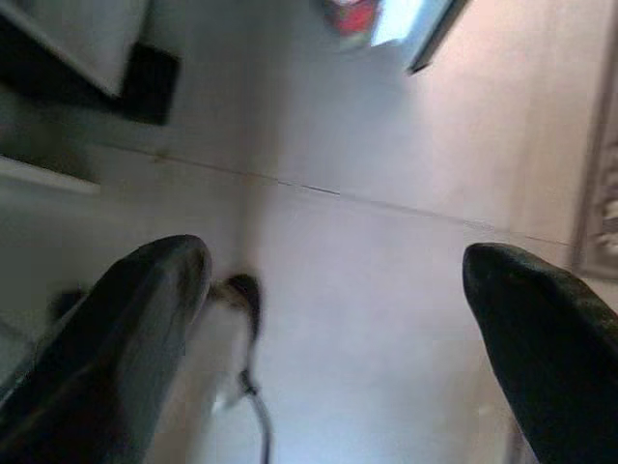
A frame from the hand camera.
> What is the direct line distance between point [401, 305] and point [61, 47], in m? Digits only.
0.592
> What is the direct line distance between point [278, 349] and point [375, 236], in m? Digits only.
0.243
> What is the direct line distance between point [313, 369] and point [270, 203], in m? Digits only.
0.280
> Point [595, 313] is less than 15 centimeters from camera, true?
Yes
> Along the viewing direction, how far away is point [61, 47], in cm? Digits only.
48.3
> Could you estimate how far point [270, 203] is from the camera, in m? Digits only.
0.638
